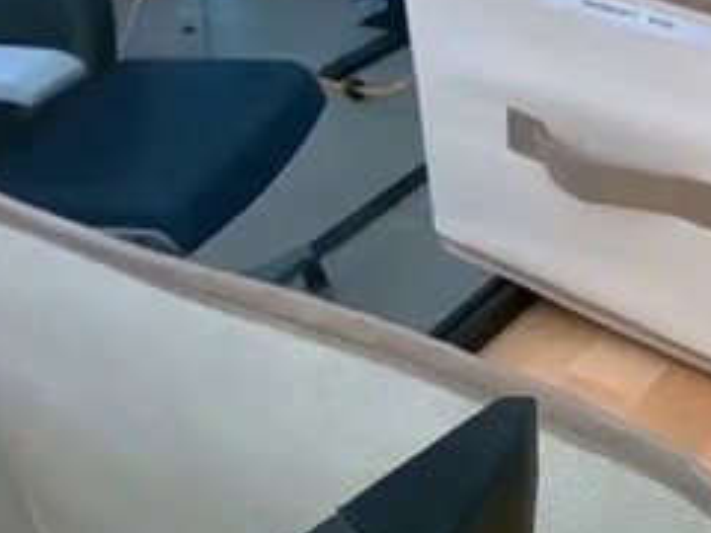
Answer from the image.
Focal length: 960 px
How far into the scene is the point at (588, 208), counting from the camera? Roughly is fine. Answer: 0.5 metres
Tell me which of the point at (484, 418) and the point at (294, 217) sits nearer to the lens. Answer: the point at (484, 418)
what is distance of the point at (297, 262) to the camera
Roughly is fine. Answer: 2.5 metres
Find the depth of the point at (525, 10). Roughly is fine. Answer: 0.5 metres
Measure how far the point at (484, 418) and the point at (294, 217) are from each other. Roughly is fine. Answer: 2.6 metres
So how far away from us is the point at (285, 158) in this picture? Roughly is fine. Answer: 1.8 metres
Depth estimate for the point at (268, 99), please. Roughly is fine. Answer: 1.8 metres
